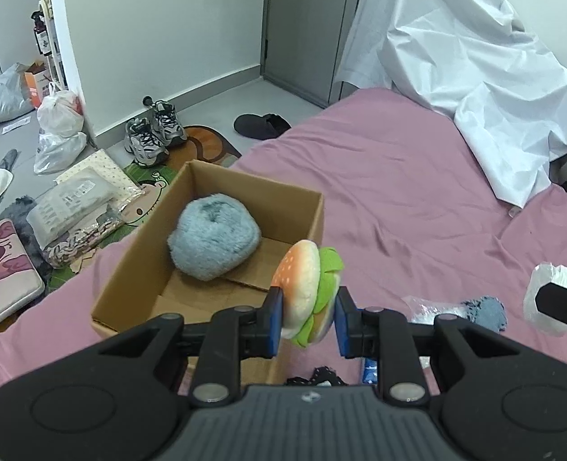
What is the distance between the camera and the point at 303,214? 35.1 centimeters.
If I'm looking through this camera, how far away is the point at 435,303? 33.7 centimeters.
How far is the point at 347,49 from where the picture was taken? 77.3 centimeters.
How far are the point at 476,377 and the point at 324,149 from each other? 48.5 centimeters.
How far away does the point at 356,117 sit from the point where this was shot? 58.1 centimeters.
